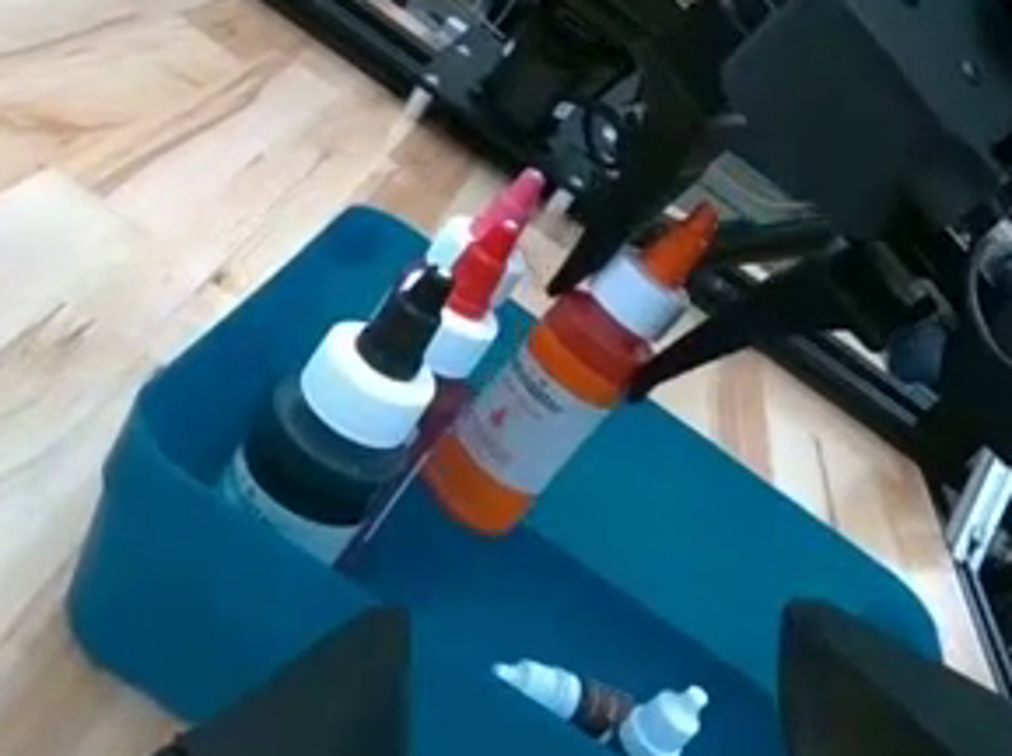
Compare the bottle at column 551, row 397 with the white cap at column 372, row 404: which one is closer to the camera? The white cap.
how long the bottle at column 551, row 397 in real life Around 11.9 centimetres.
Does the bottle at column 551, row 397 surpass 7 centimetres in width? No.
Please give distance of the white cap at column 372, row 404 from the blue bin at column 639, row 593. Around 21.8 centimetres.
